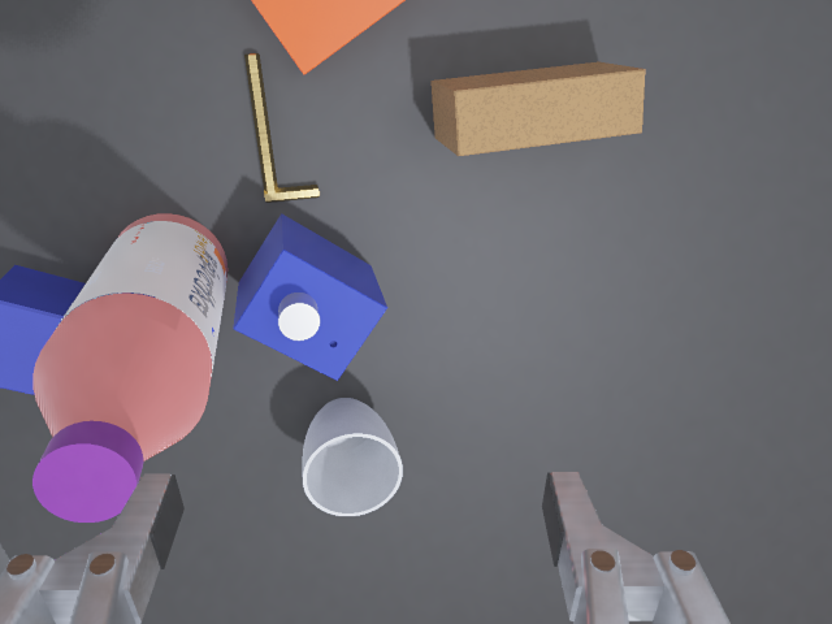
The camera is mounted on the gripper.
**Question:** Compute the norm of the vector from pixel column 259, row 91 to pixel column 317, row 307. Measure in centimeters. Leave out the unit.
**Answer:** 12

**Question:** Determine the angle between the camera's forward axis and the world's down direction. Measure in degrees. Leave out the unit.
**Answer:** 26

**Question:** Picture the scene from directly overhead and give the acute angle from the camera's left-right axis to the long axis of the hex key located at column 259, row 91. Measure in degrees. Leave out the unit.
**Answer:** 87

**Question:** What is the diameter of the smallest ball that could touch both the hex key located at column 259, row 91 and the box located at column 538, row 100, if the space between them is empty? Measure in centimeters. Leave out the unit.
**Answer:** 7

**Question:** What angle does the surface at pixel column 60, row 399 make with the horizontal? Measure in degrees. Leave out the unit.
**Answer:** 64

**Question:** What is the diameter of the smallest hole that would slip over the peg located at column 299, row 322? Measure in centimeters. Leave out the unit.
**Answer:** 2

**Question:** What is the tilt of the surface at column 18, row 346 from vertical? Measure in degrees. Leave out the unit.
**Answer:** 90

